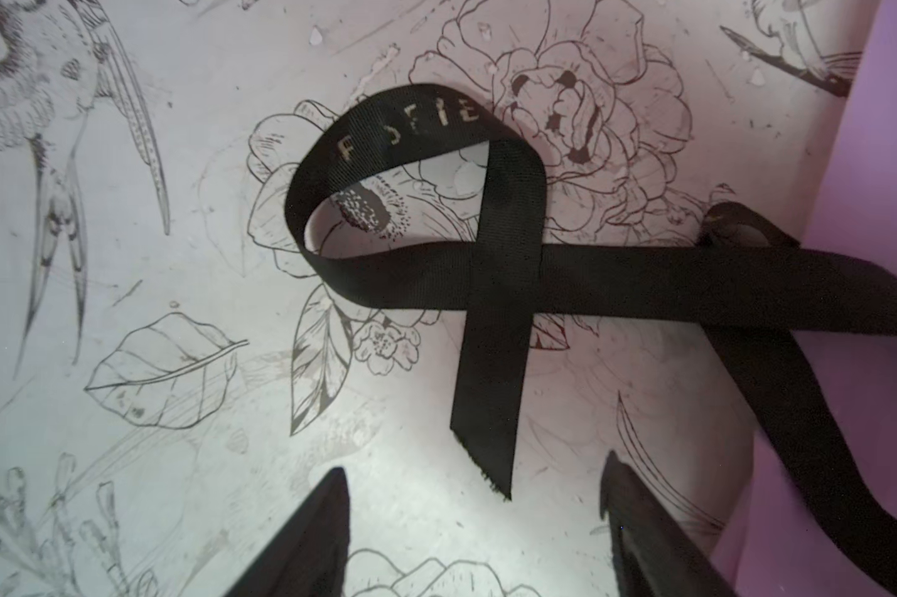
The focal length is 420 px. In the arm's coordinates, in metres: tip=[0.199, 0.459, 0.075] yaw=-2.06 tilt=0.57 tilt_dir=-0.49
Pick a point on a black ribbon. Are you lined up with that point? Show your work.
Black ribbon: pixel (754, 293)
Where the gripper would land: (473, 415)
Gap right in the picture: about 0.094 m
Gap up in the picture: about 0.042 m
Picture right, in the arm's axes = (cos(yaw), sin(yaw)) = (cos(-2.06), sin(-2.06)) = (-0.470, -0.883)
Picture up, in the arm's axes = (-sin(yaw), cos(yaw)) = (0.883, -0.470)
Move = gap right * picture right + gap up * picture up = 0.094 * (-0.470, -0.883) + 0.042 * (0.883, -0.470) = (-0.007, -0.103) m
Target = tip + move = (0.199, 0.459) + (-0.007, -0.103) = (0.192, 0.356) m
Distance to move = sqrt((-0.007)^2 + (-0.103)^2) = 0.103 m
Lined up (within 0.02 m)? 0.103 >= 0.02, so no
